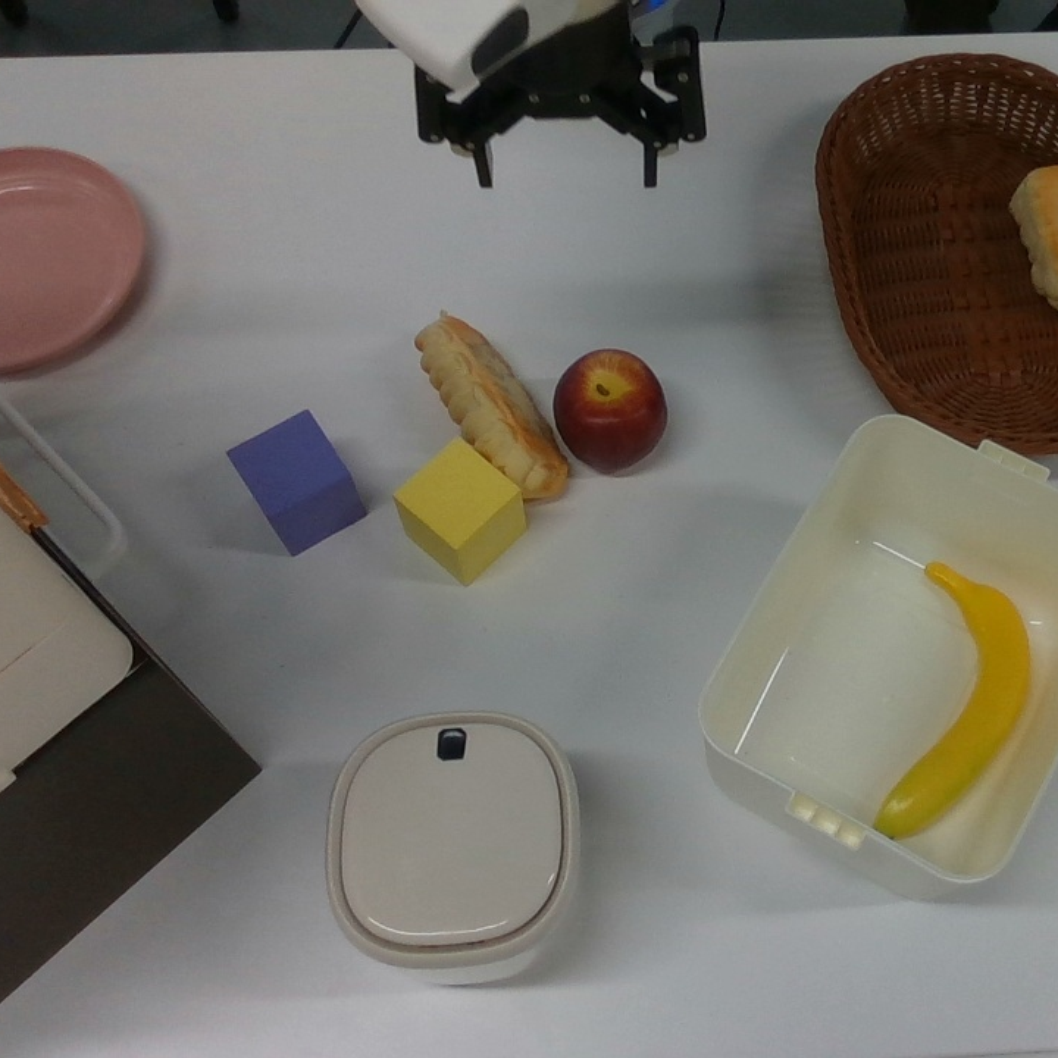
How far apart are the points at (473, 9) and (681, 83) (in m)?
0.146
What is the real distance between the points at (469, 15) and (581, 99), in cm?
12.5
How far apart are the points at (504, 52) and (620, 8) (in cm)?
7.4
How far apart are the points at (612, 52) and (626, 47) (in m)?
0.019
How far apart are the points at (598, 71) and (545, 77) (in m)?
0.026
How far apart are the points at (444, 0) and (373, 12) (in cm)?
3.3
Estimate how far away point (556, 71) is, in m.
0.612
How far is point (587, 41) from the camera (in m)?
0.600
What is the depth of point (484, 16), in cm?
54.0
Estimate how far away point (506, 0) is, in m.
0.538
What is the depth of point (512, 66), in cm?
61.4
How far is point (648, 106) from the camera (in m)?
0.708
